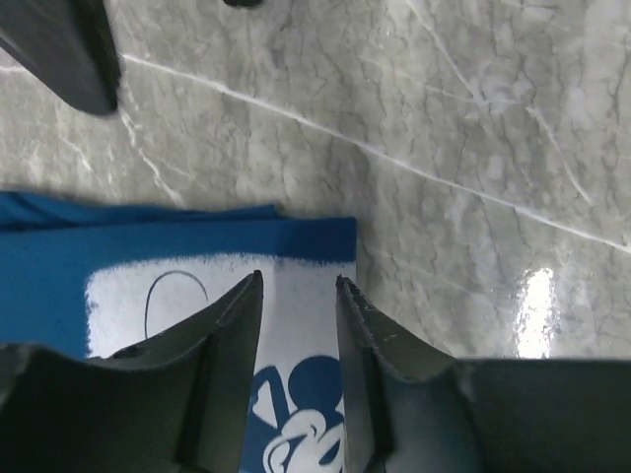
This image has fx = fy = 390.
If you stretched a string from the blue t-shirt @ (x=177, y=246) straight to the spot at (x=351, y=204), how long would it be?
It's about 8.1 centimeters.
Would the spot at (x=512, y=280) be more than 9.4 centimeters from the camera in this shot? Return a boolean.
true
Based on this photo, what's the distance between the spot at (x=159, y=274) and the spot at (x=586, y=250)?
I get 18.4 centimeters.
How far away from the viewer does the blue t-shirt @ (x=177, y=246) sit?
Somewhere near 17.5 centimeters.
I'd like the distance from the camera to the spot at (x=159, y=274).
The spot at (x=159, y=274) sits about 17.8 centimeters away.
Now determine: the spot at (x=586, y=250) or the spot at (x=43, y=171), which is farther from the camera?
The spot at (x=43, y=171), I'd say.
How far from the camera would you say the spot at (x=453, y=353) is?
The camera is 17.2 centimeters from the spot at (x=453, y=353).
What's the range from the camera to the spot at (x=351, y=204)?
The depth is 17.7 centimeters.
